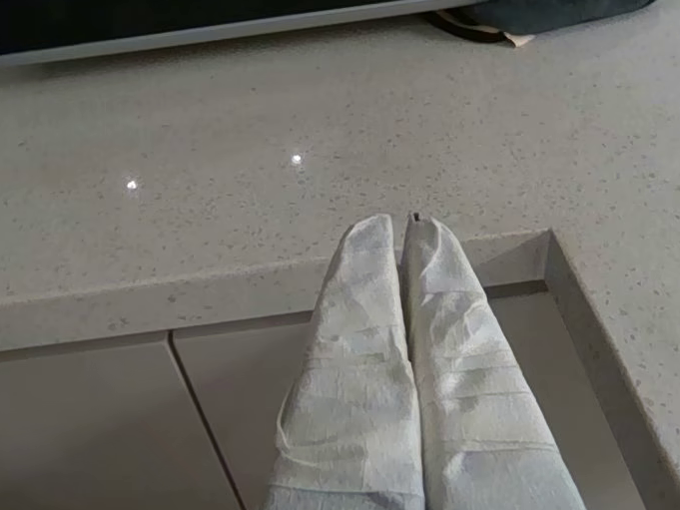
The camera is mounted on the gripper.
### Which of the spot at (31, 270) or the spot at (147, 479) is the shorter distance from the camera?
The spot at (31, 270).

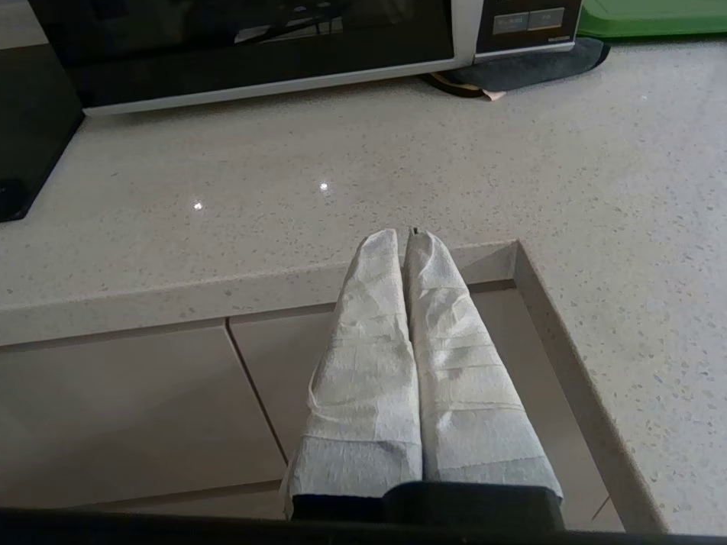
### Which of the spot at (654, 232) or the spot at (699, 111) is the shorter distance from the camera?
The spot at (654, 232).

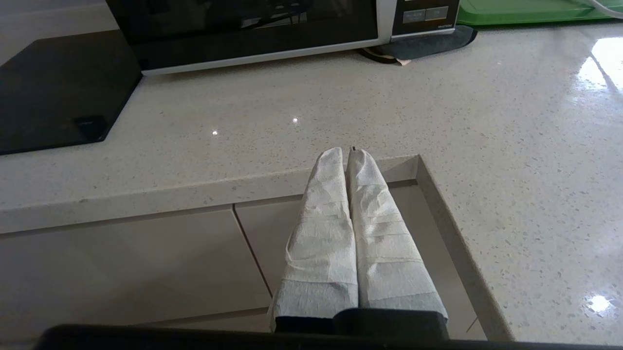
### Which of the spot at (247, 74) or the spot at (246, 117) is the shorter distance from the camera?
The spot at (246, 117).

